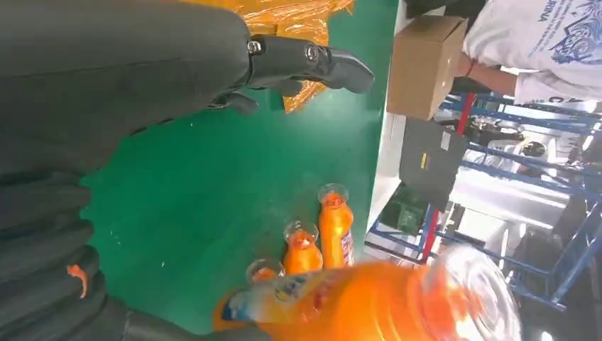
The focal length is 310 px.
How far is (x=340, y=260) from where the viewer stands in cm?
63.5

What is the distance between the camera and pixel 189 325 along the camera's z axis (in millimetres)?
400

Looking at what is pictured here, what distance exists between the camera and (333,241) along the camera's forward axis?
0.619 metres
